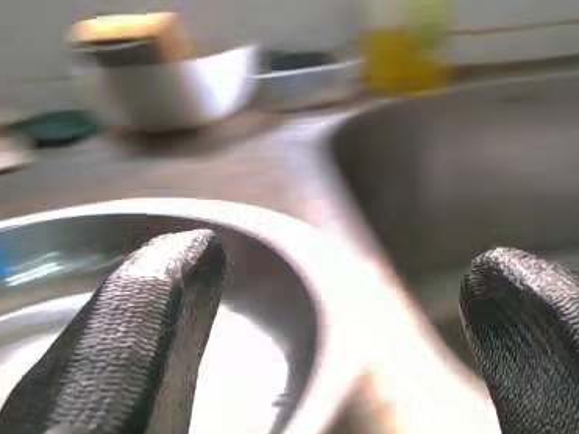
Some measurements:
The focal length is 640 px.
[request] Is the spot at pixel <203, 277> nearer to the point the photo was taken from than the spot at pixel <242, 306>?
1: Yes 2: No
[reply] 1
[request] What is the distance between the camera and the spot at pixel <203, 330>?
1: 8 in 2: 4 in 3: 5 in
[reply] 2
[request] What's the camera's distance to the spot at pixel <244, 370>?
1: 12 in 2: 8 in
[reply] 2
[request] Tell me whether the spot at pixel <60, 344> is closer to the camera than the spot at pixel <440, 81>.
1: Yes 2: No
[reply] 1
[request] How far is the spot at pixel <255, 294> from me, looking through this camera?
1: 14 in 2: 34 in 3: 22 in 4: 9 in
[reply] 4
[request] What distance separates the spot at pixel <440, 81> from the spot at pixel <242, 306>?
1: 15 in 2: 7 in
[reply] 1
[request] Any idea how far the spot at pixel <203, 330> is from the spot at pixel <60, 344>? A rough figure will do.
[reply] 1 in.
